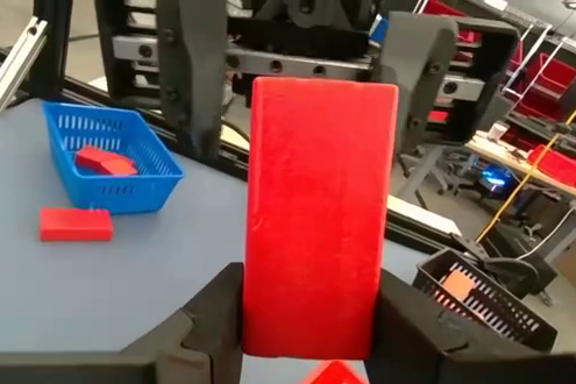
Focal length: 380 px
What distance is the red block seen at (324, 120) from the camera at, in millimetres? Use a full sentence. The depth of the red block seen at (324, 120) is 76 millimetres.
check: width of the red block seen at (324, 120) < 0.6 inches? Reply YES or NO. NO
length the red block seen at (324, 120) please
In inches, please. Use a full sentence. The actual length of the red block seen at (324, 120) is close to 2.4 inches.
